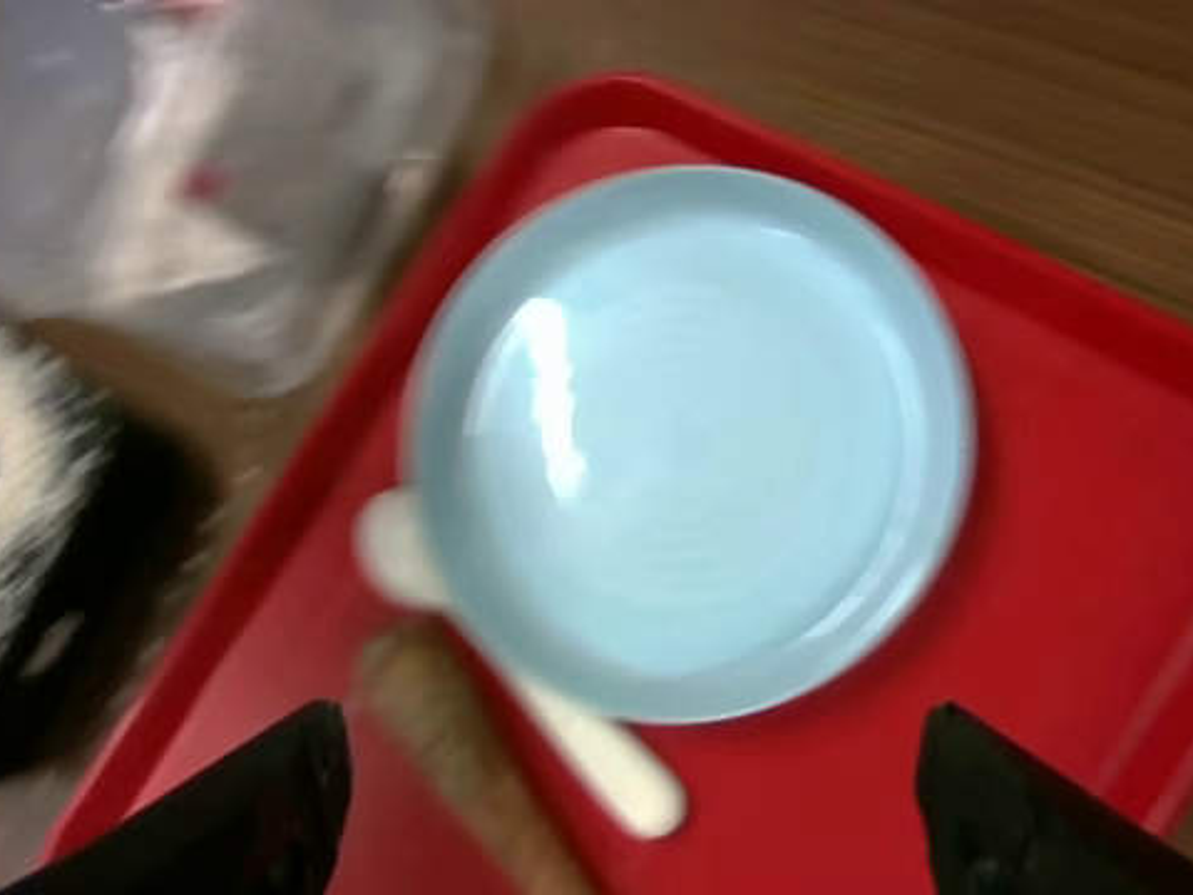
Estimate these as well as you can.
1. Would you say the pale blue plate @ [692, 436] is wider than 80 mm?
Yes.
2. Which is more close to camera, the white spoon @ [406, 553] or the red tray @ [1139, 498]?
The red tray is nearer the lens.
